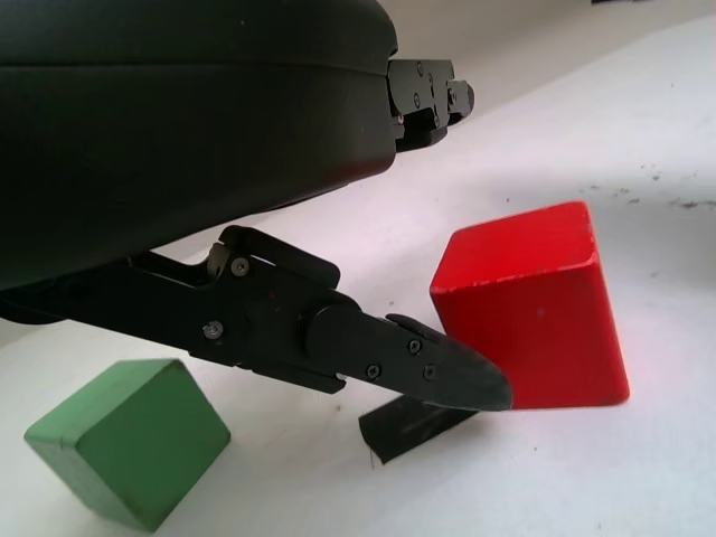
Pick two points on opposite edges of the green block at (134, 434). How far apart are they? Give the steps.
Real span ~ 5.5 cm
Edges: (87, 384), (187, 491)
Apparent span = sqrt((187 - 87)**2 + (491 - 384)**2) = 146 px
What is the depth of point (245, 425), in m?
0.185
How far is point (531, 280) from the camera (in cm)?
11.3
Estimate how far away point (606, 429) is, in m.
0.118
